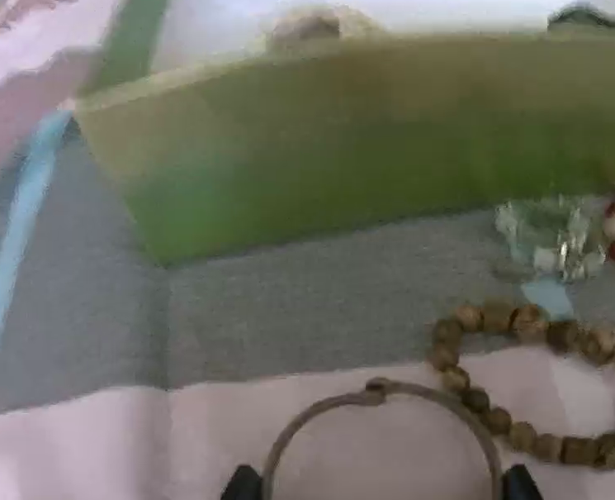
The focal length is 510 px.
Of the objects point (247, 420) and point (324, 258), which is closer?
point (247, 420)

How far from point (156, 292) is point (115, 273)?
21 millimetres

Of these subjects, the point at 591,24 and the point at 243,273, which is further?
the point at 591,24

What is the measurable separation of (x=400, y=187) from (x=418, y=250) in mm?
22

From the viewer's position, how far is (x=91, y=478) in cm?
13.1

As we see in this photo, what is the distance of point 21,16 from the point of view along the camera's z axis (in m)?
0.427

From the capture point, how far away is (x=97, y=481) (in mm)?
130

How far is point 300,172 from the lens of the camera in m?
0.152

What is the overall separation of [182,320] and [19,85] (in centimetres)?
26.4

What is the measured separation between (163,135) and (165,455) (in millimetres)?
89

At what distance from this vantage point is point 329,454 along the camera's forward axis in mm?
128

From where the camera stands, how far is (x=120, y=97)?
12.2cm

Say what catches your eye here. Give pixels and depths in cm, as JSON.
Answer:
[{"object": "bed", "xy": [50, 330], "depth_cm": 16.9}, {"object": "green box", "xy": [443, 150], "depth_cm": 15.1}]

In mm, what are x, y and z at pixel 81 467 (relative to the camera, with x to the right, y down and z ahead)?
(-71, 62, 134)

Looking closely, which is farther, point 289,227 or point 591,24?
point 591,24

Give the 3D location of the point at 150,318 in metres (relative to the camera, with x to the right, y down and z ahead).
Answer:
(-0.053, 0.021, 0.165)

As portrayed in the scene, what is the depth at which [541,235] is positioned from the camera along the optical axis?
0.526 ft

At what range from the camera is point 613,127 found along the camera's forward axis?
0.146 metres
